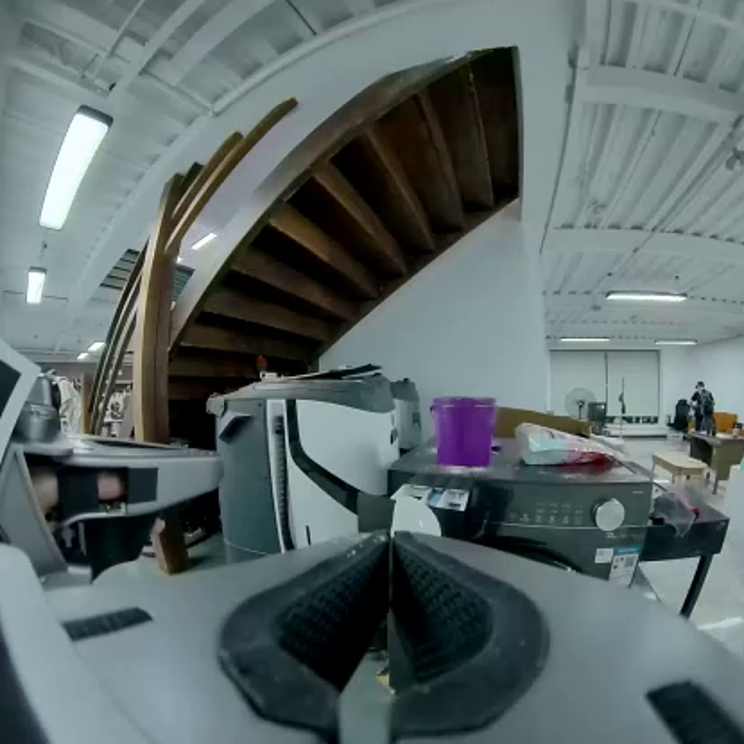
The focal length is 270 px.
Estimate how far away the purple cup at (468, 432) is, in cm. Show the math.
Real span ≈ 14.2 cm
Edges: (436, 432), (493, 432)
Apparent span = 493 − 436 = 57 px
Distance from the camera = focal length × real span / apparent span = 270 × 14.2 / 57 = 67.3 cm
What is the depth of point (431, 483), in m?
0.603
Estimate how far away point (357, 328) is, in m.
2.173
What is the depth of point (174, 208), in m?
1.092
